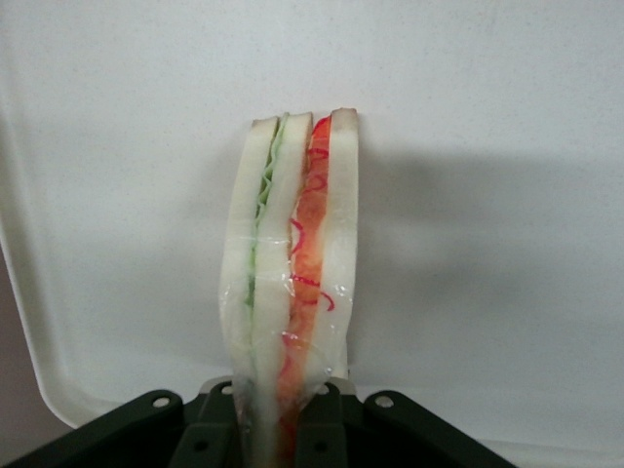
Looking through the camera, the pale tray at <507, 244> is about 18.6 cm away.
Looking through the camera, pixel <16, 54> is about 17.3 cm away.
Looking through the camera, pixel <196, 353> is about 22.6 cm away.
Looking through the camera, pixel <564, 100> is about 16.2 cm away.
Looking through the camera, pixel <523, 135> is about 16.8 cm away.
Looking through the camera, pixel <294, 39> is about 16.2 cm away.
